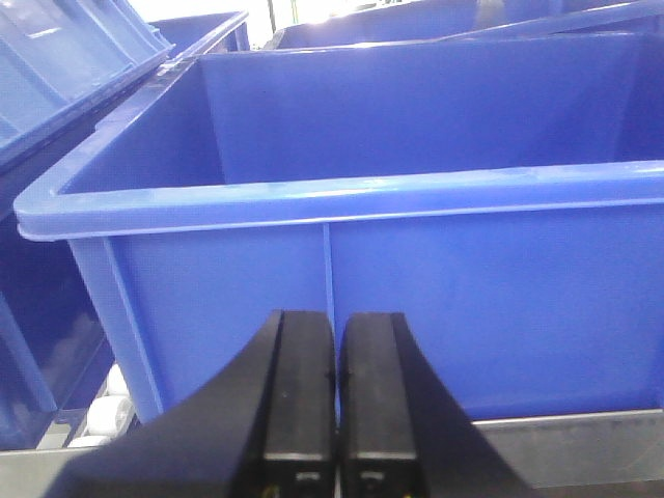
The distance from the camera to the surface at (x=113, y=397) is 38.5 cm.
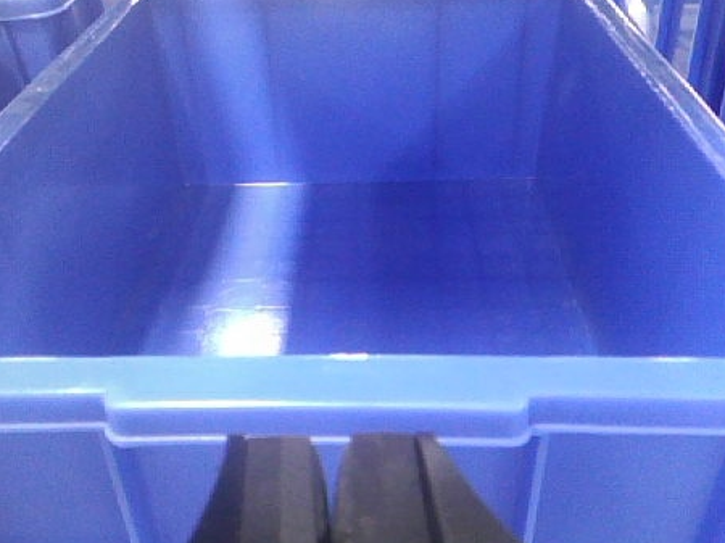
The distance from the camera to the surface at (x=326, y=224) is 64.2 cm.
